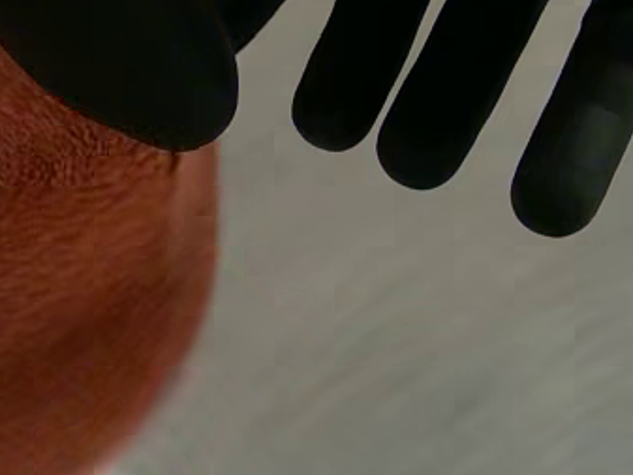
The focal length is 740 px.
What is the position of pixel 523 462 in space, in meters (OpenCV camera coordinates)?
(0.164, 0.178, 0.589)

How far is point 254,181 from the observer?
0.581 m

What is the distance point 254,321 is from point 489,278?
0.621 feet

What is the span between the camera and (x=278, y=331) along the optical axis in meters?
0.597

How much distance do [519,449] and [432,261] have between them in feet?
0.538

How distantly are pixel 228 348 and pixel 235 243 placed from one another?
0.085 metres

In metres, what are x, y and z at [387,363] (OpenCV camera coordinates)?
(0.057, 0.099, 0.591)

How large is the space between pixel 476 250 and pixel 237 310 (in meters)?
0.194

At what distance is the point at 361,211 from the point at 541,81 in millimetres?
168

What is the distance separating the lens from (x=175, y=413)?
24.26 inches

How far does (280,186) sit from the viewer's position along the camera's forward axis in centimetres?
57.9

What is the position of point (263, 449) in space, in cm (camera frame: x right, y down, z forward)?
(-4.3, 17.4, 61.4)

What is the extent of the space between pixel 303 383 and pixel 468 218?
0.186 metres

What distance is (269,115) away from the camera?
570 millimetres

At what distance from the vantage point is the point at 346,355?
1.949ft

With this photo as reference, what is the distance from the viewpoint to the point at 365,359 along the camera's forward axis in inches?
23.34

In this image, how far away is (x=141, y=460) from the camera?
626 millimetres

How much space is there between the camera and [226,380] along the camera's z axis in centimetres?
60.7
